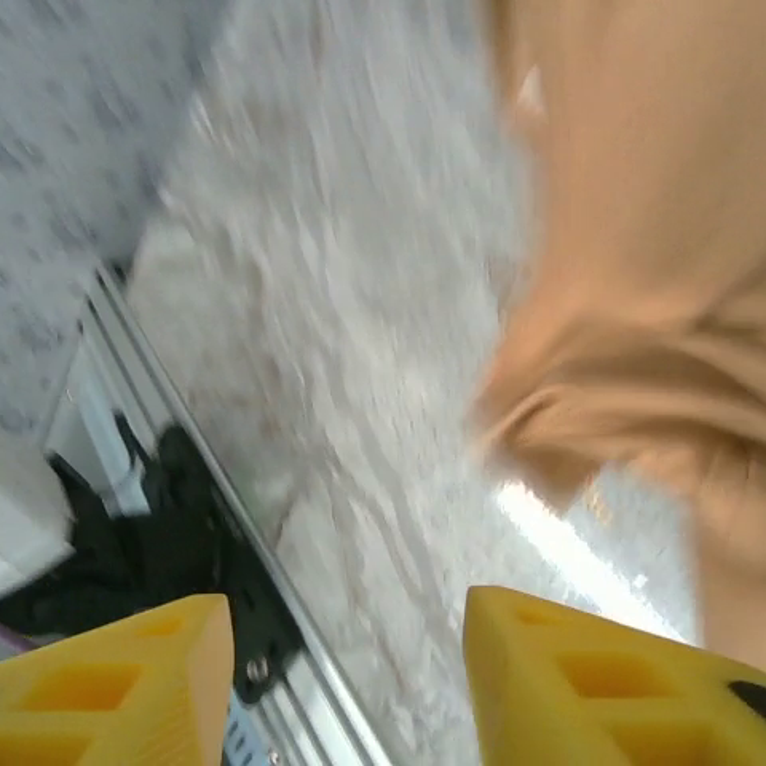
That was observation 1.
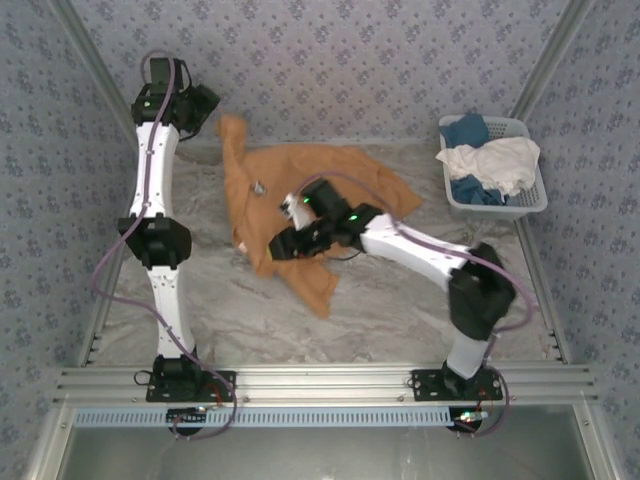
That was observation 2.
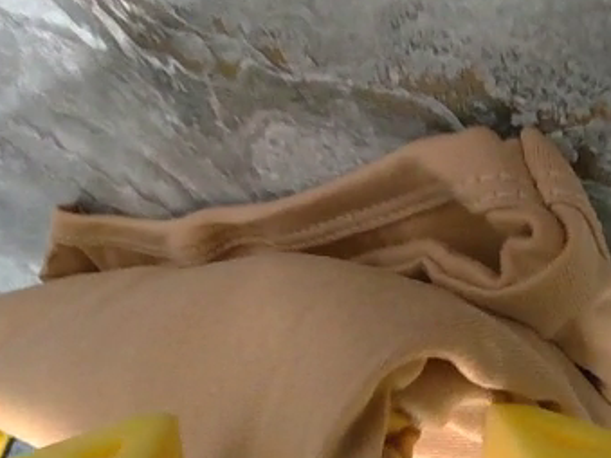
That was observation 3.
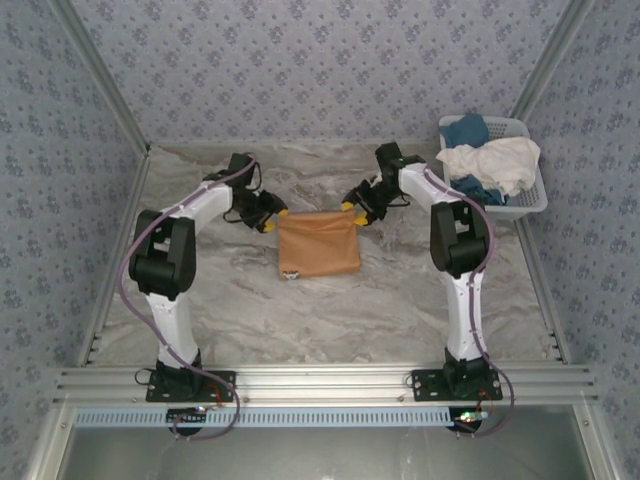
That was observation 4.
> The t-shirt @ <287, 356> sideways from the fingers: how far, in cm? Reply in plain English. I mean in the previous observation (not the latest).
Approximately 0.7 cm to the left.
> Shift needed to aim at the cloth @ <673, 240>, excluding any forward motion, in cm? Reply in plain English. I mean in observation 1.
Correction is 11.7 cm to the right and 2.5 cm up.
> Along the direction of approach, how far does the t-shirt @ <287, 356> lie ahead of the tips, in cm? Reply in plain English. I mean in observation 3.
About 2.3 cm.
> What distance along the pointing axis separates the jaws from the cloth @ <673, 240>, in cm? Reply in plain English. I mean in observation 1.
Around 14.9 cm forward.
